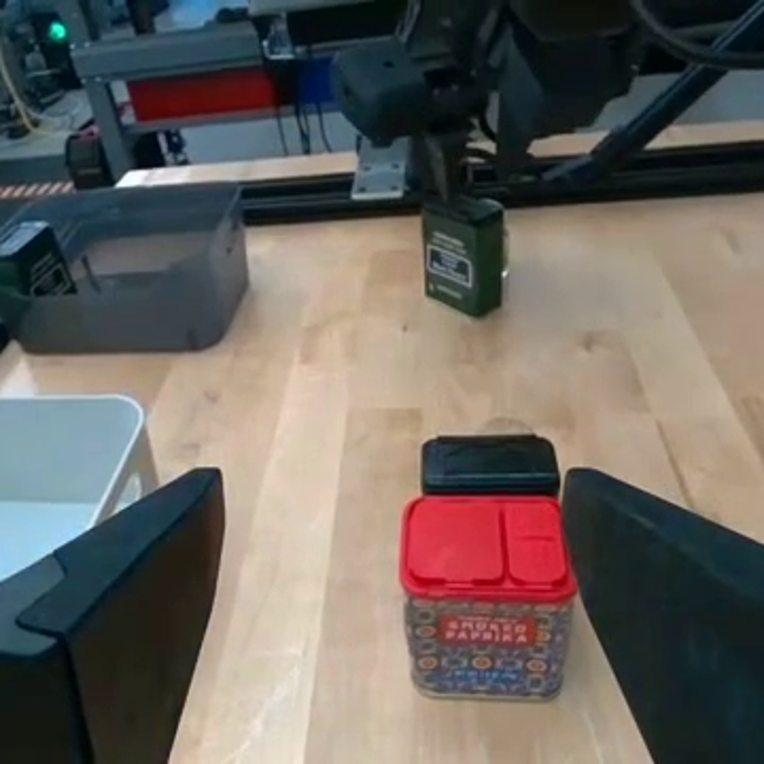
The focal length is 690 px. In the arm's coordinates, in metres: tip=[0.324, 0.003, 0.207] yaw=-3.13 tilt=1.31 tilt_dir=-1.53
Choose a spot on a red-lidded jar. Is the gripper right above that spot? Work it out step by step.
Red-lidded jar: pixel (487, 595)
Going straight down, the gripper lands: below the image
Error right in the image ≈ 0.031 m
Error up in the image ≈ 0.081 m
Image right, in the arm's axes = (cos(yaw), sin(yaw)) = (cos(-3.13), sin(-3.13)) = (-1.000, -0.012)
Image up, in the arm's axes = (-sin(yaw), cos(yaw)) = (0.012, -1.000)
Move = error right · image right + error up · image up = 0.031 · (-1.000, -0.012) + 0.081 · (0.012, -1.000) = (-0.030, -0.081) m
Goal = tip + move = (0.324, 0.003) + (-0.030, -0.081) = (0.294, -0.078) m
Distance to move = √((-0.030)² + (-0.081)²) = 0.086 m
Lined up (within 0.02 m)? 0.086 ≥ 0.02, so no
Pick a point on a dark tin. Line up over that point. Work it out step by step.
Dark tin: pixel (487, 461)
Going straight down, the gripper lands: below the image
Error right in the image ≈ 0.042 m
Error up in the image ≈ 0.143 m
Image right, in the arm's axes = (cos(yaw), sin(yaw)) = (cos(-3.13), sin(-3.13)) = (-1.000, -0.012)
Image up, in the arm's axes = (-sin(yaw), cos(yaw)) = (0.012, -1.000)
Move = error right · image right + error up · image up = 0.042 · (-1.000, -0.012) + 0.143 · (0.012, -1.000) = (-0.040, -0.144) m
Goal = tip + move = (0.324, 0.003) + (-0.040, -0.144) = (0.284, -0.141) m
Distance to move = √((-0.040)² + (-0.144)²) = 0.149 m
Lined up already (within 0.02 m)? 0.149 ≥ 0.02, so no
